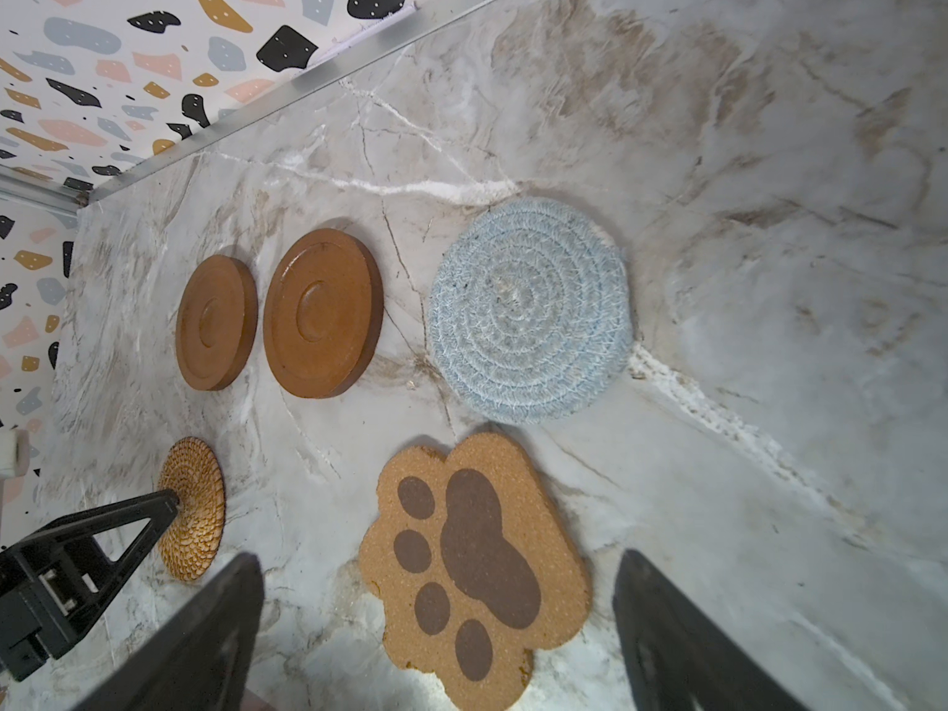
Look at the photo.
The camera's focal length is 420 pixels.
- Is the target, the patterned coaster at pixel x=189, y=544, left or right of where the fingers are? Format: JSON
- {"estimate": "left"}
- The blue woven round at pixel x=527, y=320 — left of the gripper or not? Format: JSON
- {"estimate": false}
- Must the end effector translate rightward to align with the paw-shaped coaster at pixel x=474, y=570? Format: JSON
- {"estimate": true}
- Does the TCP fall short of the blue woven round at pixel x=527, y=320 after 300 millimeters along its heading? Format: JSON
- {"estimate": false}
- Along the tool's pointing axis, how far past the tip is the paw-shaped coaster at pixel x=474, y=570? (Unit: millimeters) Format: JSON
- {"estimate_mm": 71}
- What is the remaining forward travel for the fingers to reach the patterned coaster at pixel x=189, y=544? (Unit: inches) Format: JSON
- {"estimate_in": 6.6}
